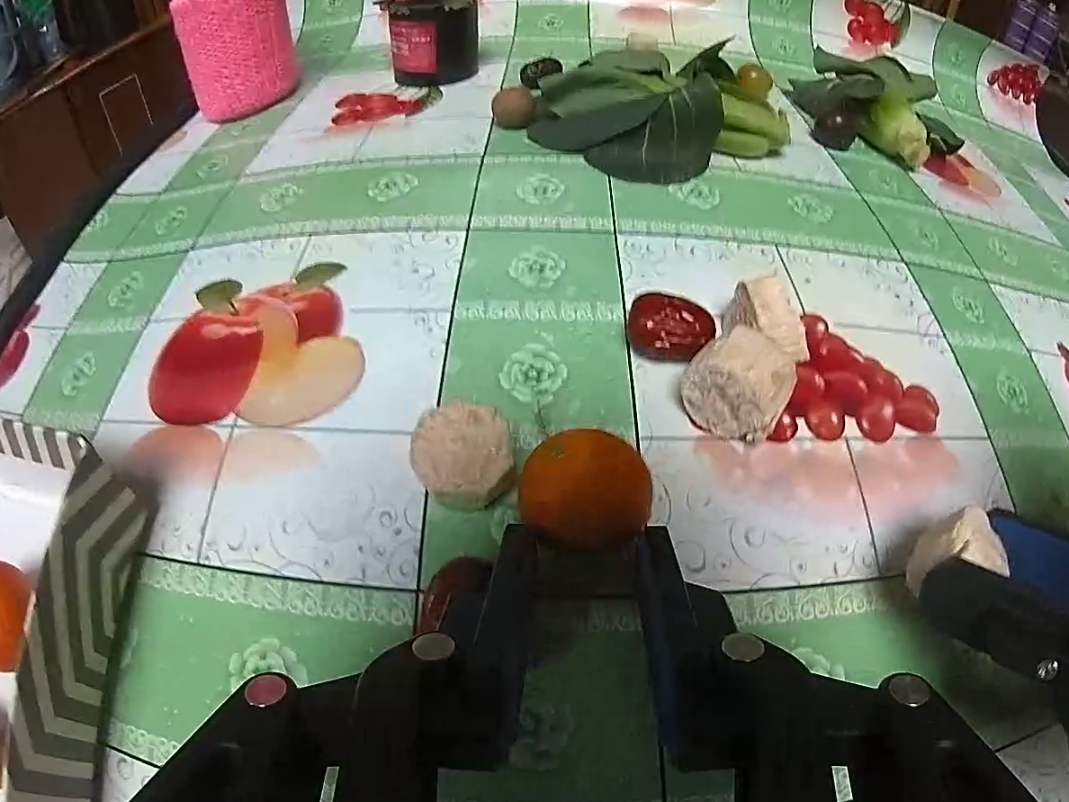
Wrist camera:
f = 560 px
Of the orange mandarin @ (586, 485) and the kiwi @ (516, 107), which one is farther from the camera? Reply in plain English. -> Between the orange mandarin @ (586, 485) and the kiwi @ (516, 107), the one that lies farther from the camera is the kiwi.
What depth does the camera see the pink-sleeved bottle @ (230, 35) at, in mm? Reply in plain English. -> The estimated depth of the pink-sleeved bottle @ (230, 35) from the camera is 229 millimeters.
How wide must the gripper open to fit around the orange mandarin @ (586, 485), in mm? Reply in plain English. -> A gripper closing on the orange mandarin @ (586, 485) needs an opening of about 31 millimeters.
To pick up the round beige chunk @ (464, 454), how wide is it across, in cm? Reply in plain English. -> A grasp on the round beige chunk @ (464, 454) requires a jaw opening of about 2.6 centimeters.
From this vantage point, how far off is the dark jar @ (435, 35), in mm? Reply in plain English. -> From the viewpoint of this photo, the dark jar @ (435, 35) is 268 millimeters away.
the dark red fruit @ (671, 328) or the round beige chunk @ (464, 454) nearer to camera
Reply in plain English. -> Looking at the dark red fruit @ (671, 328) and the round beige chunk @ (464, 454), what sits nearer the lens is the round beige chunk.
